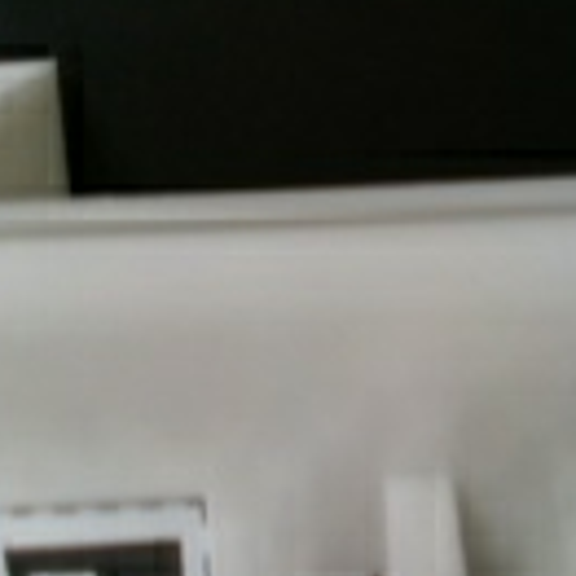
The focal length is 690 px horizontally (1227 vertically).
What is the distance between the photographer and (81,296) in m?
0.10

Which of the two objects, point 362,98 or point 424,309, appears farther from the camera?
point 362,98

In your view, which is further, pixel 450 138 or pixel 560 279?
pixel 450 138

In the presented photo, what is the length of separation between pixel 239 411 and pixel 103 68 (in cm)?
4.9

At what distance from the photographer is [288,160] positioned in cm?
13.0

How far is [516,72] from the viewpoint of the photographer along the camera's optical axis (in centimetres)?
12.1

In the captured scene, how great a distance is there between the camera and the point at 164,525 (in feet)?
0.36

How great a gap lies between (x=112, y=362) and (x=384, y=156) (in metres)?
0.05

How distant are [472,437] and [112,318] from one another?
5.4 centimetres

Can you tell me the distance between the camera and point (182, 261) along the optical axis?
10.1cm

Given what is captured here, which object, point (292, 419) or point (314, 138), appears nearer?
point (292, 419)

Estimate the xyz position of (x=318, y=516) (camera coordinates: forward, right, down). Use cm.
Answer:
(10.8, 0.5, 2.0)

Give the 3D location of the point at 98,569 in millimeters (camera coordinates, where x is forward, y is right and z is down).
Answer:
(113, -29, 25)

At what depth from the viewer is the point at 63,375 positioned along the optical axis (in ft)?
0.35

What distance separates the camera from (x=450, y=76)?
12.3 cm

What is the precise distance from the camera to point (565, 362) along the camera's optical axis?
100 mm

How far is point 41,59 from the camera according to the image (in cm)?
13.2

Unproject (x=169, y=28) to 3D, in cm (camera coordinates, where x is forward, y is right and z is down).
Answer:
(12.8, -2.1, -2.6)
